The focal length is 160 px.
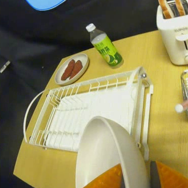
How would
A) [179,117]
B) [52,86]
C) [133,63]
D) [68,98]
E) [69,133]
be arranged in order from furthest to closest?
[52,86]
[68,98]
[133,63]
[69,133]
[179,117]

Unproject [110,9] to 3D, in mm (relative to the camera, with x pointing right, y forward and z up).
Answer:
(48, 654, 434)

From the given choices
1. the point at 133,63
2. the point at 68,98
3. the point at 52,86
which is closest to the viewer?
the point at 133,63

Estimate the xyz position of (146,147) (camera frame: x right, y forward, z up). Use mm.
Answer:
(115, 345, -140)

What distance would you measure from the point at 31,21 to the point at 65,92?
51.4 cm

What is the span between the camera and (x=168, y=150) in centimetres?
30.9

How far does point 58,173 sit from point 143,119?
1.073ft

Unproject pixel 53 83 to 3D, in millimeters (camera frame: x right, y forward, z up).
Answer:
(-217, 845, 64)

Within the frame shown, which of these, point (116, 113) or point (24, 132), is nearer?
point (116, 113)

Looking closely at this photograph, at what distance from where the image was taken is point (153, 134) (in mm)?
357

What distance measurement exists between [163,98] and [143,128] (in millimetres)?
110

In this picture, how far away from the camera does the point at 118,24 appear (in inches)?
27.99

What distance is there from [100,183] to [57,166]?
1.430ft

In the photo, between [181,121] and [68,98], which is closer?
[181,121]

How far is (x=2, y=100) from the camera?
1.000 m

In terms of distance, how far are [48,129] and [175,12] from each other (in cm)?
62.0

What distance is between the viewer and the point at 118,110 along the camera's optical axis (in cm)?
46.1

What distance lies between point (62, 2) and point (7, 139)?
0.980 meters

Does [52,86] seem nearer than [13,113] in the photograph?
Yes

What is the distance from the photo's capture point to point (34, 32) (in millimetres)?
857

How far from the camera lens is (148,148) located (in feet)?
1.118

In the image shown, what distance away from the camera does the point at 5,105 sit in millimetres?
1014

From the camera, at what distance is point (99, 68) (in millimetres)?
683
